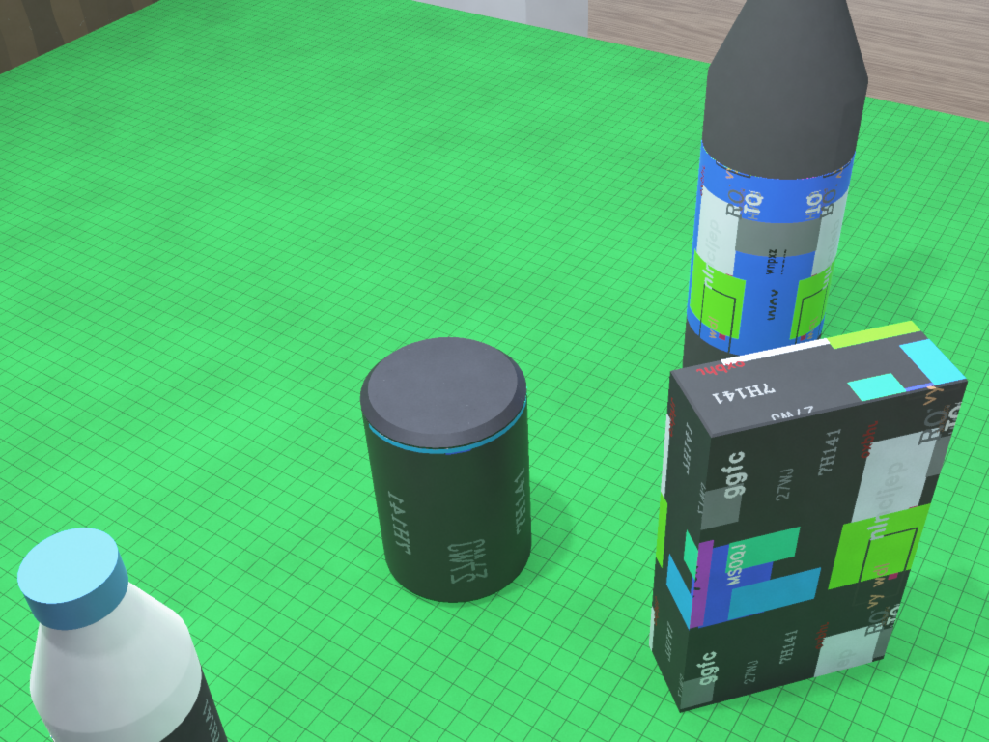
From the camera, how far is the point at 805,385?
0.389 metres

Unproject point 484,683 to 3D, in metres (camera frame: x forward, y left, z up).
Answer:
(0.492, 0.005, -0.140)

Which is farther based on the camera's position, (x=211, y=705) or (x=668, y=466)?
(x=668, y=466)

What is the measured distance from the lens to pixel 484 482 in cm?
47.6

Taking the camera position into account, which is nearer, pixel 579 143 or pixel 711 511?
pixel 711 511

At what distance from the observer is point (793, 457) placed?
0.389 m

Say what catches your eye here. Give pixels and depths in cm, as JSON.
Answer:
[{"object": "box", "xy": [794, 507], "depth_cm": 40.7}]

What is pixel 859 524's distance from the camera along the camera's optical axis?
16.68 inches

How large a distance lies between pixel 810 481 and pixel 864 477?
0.91 inches

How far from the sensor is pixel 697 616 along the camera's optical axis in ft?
1.424

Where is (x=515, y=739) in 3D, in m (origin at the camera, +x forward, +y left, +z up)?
(0.470, -0.009, -0.158)

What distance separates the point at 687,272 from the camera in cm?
73.1

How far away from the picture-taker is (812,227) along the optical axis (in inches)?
21.51

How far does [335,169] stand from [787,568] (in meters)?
0.545

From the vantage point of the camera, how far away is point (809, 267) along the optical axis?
56.3cm

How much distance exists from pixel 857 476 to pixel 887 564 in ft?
0.205

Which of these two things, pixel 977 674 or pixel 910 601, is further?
pixel 910 601

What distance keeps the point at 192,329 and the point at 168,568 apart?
0.659 ft
